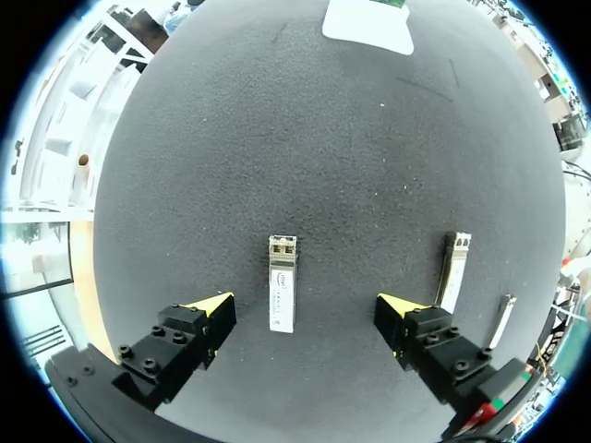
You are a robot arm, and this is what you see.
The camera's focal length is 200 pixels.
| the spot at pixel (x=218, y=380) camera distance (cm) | 11 |
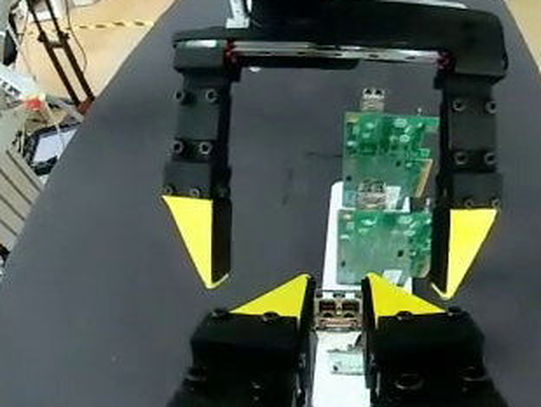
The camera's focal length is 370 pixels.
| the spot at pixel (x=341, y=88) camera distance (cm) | 46 |
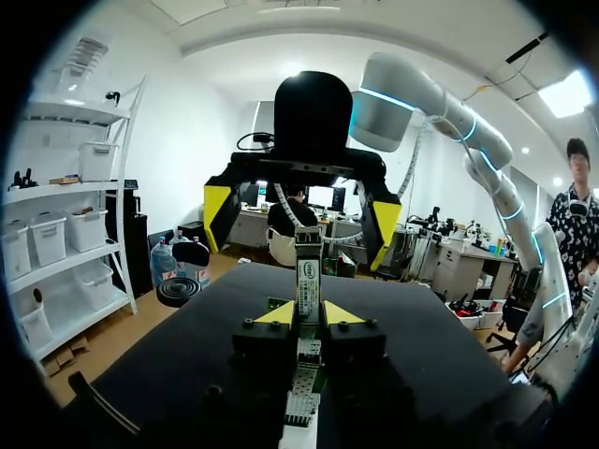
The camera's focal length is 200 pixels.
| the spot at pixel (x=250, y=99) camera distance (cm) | 278 |
